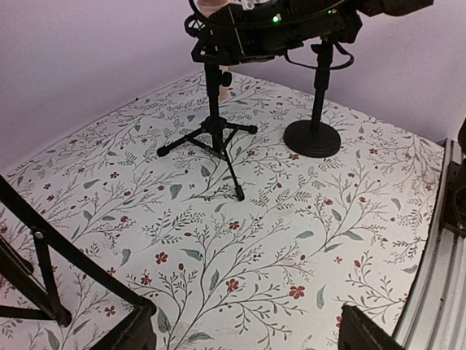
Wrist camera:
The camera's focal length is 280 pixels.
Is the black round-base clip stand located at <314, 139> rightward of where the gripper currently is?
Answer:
yes
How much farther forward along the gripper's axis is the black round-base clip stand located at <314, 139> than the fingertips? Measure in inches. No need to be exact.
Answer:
16 inches
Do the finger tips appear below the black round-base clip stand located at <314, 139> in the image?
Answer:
yes
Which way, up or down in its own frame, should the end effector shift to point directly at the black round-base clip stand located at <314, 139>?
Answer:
down
